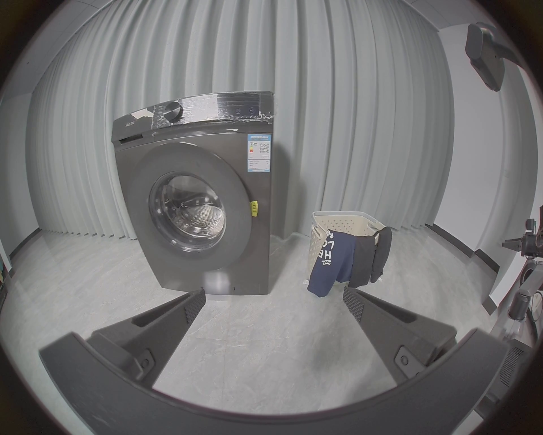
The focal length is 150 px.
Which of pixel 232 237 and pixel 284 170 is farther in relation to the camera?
pixel 284 170

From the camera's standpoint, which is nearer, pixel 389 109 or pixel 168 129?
pixel 168 129

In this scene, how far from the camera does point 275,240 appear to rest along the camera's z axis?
1175 mm

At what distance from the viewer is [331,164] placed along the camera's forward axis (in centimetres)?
100.7

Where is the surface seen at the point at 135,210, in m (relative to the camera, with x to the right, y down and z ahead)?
(-0.498, -0.025, 0.418)

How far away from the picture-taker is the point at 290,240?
3.849 ft

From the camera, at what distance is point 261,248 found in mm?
556

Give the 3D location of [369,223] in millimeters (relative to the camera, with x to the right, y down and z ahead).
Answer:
(596, 38, 797)

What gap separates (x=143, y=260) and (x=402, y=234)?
239.5 cm

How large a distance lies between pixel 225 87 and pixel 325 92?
624 millimetres

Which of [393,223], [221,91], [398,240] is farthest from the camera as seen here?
[393,223]

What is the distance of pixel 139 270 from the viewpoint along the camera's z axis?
29.46 inches

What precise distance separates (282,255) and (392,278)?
2.556ft

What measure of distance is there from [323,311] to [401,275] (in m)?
0.666

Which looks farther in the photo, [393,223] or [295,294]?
[393,223]

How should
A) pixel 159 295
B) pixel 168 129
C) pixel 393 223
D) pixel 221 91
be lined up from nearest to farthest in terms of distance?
pixel 168 129
pixel 159 295
pixel 221 91
pixel 393 223

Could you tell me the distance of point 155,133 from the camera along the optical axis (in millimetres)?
345

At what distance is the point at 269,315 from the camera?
0.603 metres

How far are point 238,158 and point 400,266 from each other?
4.144ft

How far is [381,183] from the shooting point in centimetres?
104.1

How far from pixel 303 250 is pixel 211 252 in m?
0.713

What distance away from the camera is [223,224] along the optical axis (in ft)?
1.704

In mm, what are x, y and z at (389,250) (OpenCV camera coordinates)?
(628, 175, 645)
